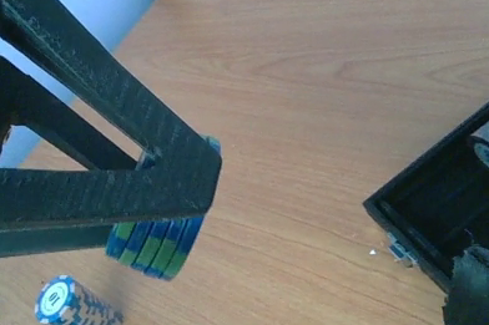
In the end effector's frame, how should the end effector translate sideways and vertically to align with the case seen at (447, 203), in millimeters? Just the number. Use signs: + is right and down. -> 164, 143
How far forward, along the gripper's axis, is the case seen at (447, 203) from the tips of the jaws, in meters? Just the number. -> 0.213
